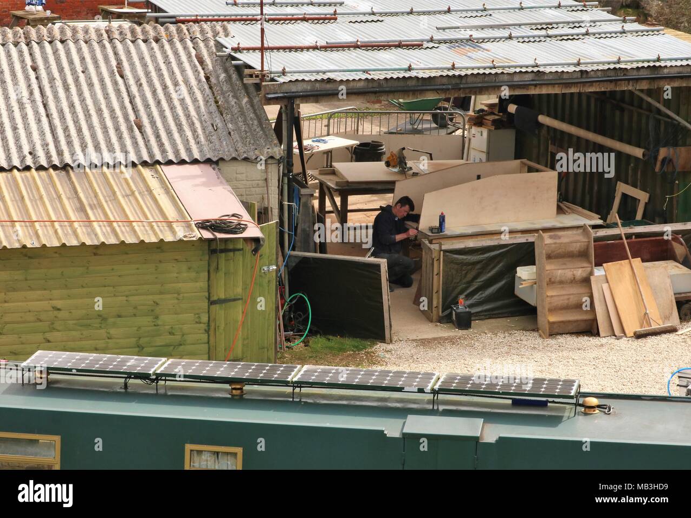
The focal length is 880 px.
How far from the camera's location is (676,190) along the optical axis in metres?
15.3

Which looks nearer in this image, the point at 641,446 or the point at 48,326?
the point at 641,446

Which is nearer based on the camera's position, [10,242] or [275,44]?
[10,242]

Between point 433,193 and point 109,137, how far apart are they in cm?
543

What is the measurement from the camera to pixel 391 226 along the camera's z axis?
49.9 feet

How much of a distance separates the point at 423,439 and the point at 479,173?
10386mm

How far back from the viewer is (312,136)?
87.7ft

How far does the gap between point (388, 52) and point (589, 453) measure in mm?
9017

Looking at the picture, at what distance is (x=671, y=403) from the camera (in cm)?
761

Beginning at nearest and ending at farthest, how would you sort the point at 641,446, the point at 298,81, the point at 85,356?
the point at 641,446
the point at 85,356
the point at 298,81

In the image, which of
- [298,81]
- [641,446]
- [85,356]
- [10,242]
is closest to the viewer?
[641,446]

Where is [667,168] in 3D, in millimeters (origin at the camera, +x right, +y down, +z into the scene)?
(5487, -1538, 15078)

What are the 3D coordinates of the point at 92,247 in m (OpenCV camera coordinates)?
(-3.16, -0.14, 11.04)

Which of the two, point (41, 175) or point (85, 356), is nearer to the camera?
point (85, 356)

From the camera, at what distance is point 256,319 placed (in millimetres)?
11973

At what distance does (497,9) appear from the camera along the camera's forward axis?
689 inches

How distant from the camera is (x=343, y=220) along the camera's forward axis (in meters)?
17.4

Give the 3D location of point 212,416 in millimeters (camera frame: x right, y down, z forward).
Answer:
(-1107, 1313, 7364)

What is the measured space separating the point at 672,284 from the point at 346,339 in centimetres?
525

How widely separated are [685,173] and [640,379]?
15.9ft

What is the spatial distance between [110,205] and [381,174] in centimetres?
729

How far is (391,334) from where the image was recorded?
1367 cm

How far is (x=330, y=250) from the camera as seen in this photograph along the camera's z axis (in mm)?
17452
